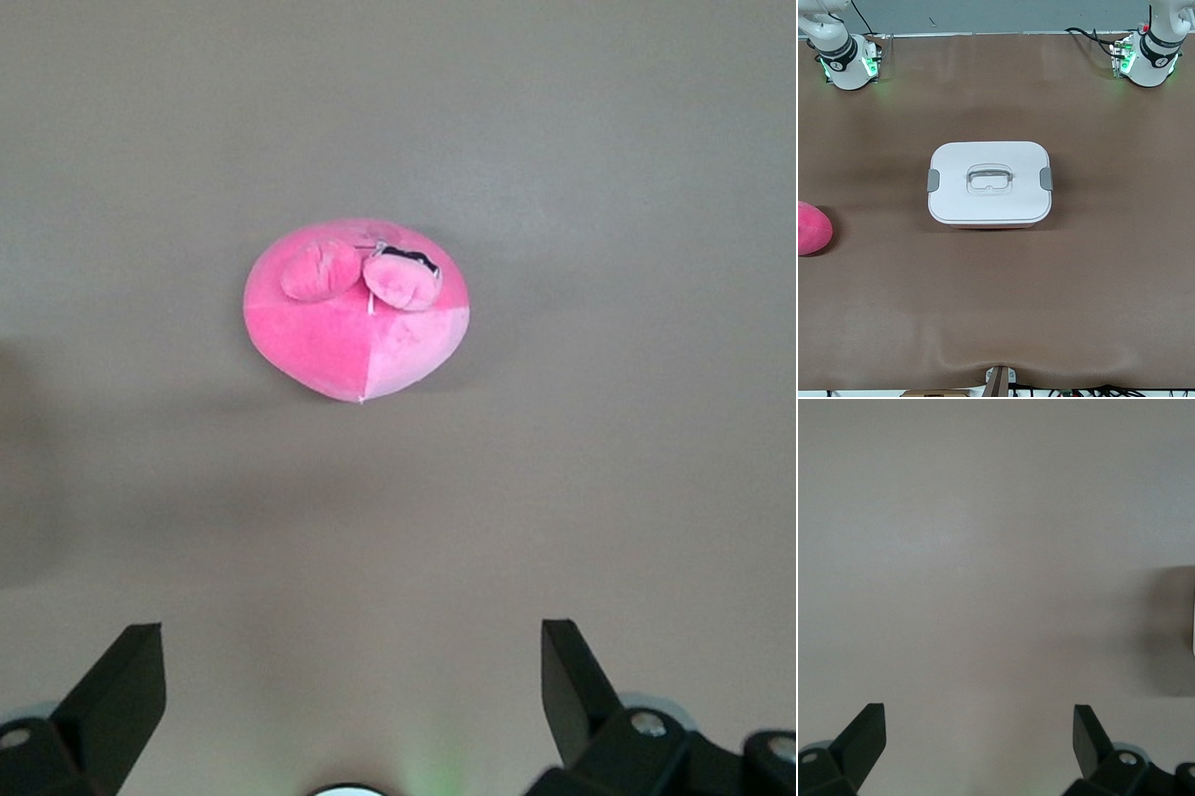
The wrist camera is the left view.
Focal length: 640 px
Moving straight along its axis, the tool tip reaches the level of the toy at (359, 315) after 31.0 centimeters.
